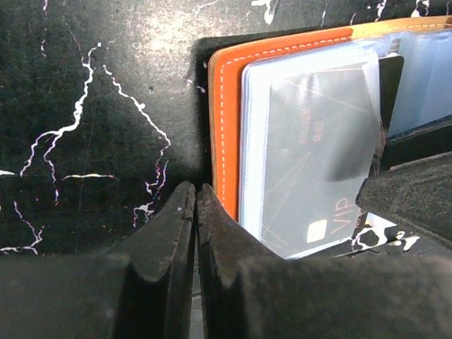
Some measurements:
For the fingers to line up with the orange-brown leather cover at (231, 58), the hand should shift 12 mm to the right.
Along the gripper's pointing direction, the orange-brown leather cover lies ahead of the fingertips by 16 mm.
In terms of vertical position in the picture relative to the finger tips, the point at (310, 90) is further up.
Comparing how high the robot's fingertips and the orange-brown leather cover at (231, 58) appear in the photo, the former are lower.
